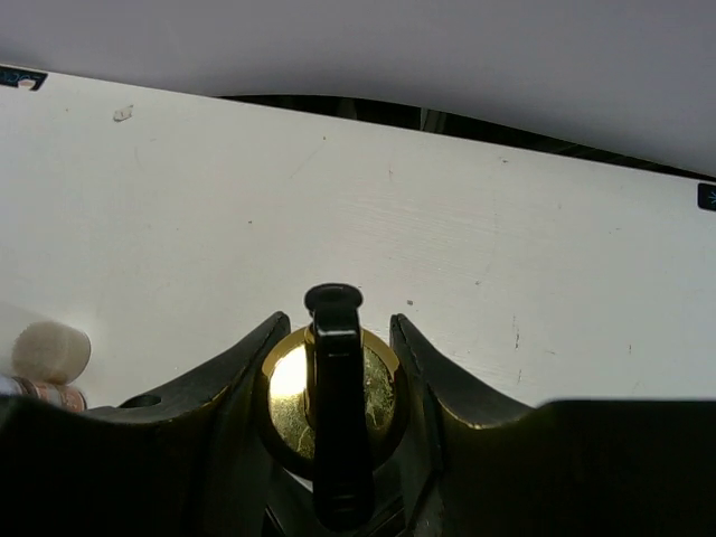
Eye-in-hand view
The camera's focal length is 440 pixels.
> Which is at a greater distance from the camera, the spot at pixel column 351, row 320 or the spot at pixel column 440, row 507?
the spot at pixel column 351, row 320
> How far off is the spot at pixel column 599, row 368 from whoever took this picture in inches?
16 inches
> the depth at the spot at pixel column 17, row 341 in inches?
17 inches
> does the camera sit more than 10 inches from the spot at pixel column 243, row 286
yes
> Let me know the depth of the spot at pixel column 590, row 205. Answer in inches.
19 inches
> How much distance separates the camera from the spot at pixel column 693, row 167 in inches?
20 inches
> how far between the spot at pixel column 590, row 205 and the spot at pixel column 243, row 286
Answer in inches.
15 inches
